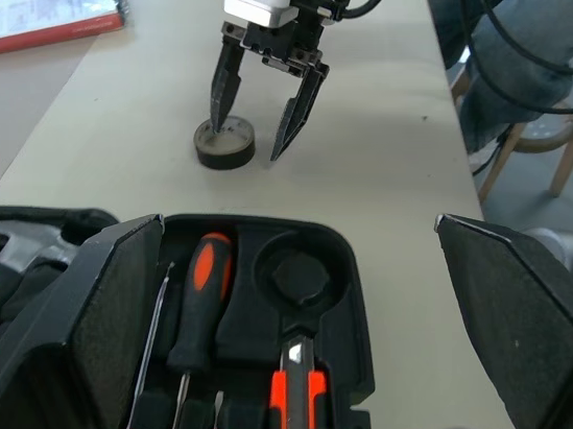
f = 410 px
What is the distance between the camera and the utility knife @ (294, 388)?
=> 198 millimetres.
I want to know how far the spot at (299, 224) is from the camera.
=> 248 millimetres.
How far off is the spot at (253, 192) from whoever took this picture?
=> 289 millimetres.
